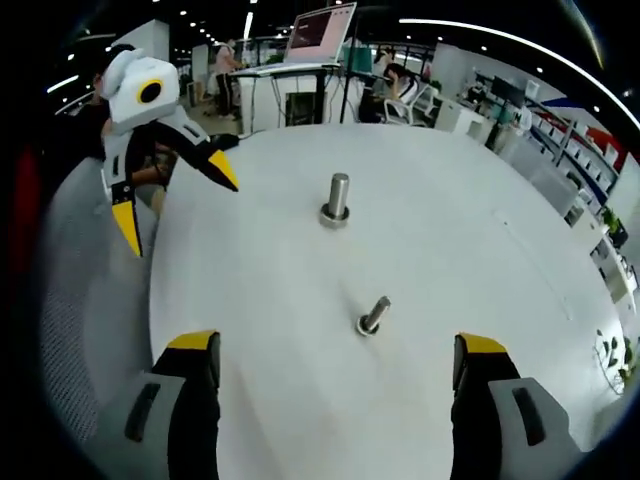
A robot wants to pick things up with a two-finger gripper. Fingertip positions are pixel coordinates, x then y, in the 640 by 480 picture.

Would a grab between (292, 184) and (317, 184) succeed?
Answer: No

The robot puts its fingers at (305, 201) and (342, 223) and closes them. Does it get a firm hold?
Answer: No

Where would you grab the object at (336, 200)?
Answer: [[316, 196], [359, 202]]

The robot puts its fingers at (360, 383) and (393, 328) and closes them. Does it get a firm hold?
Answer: No

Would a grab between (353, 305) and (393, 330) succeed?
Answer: Yes

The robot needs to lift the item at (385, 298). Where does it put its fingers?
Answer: [[340, 314], [404, 319]]

